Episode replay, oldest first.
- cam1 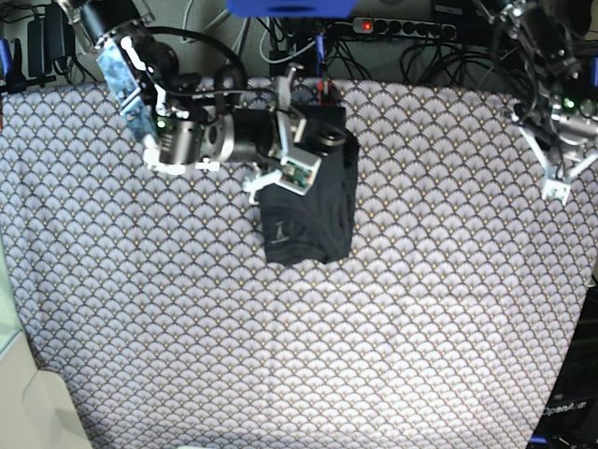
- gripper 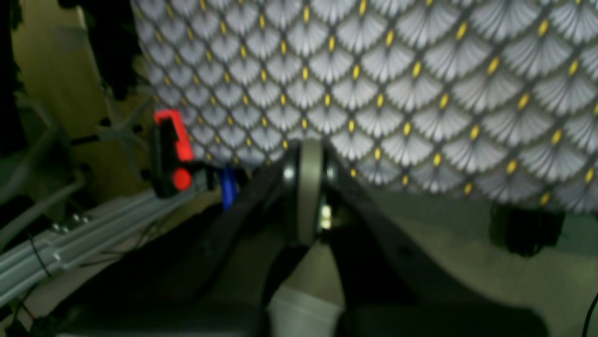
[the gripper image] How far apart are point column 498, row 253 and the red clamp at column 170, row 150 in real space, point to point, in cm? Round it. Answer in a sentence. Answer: I'd say 105 centimeters.
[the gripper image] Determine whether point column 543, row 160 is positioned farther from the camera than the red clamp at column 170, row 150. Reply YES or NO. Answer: NO.
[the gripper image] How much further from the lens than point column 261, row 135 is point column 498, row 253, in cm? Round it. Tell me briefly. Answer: Something like 63 centimeters.
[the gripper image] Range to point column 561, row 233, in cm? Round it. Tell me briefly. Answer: Estimated at 77 centimeters.
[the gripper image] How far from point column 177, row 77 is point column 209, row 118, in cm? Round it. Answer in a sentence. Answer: It's about 5 centimeters.
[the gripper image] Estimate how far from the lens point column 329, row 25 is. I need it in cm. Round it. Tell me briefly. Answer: Roughly 17 centimeters.
